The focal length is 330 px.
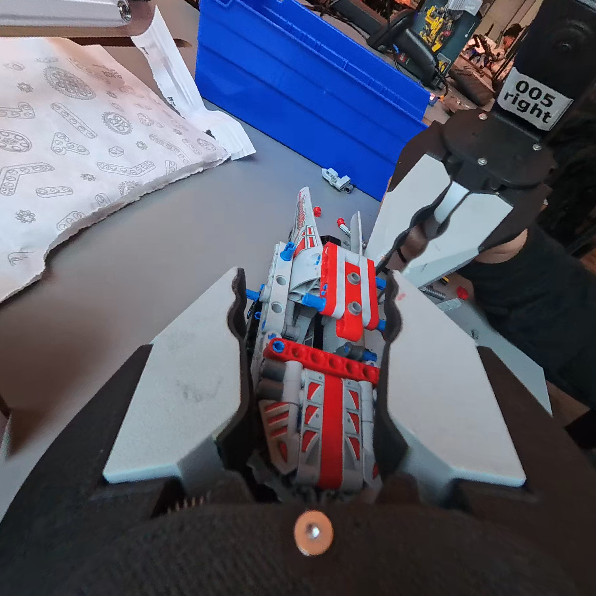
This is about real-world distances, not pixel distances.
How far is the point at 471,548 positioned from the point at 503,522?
0.034 feet

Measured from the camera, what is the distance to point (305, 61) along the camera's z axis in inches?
13.17

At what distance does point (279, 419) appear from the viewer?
4.39 inches

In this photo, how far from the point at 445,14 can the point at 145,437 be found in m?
0.947

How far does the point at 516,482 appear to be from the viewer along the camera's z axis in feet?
0.189

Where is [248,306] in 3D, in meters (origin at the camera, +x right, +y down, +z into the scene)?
(-0.029, 0.005, 0.203)

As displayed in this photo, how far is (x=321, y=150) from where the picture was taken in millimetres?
396

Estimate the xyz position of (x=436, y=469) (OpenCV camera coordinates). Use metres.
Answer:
(0.027, 0.033, 0.061)

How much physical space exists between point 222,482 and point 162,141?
287mm

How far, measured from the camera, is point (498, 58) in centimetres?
343.5

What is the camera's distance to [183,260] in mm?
229

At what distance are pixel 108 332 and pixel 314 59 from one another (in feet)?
1.039

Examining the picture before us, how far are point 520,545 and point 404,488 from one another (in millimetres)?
18

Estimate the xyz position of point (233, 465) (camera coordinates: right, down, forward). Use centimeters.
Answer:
(-1.4, 3.7, 7.4)

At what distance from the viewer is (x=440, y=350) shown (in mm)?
87

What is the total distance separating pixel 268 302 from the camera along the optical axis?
0.491 feet

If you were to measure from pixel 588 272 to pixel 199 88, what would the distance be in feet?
1.511

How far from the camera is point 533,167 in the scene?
20.0 centimetres
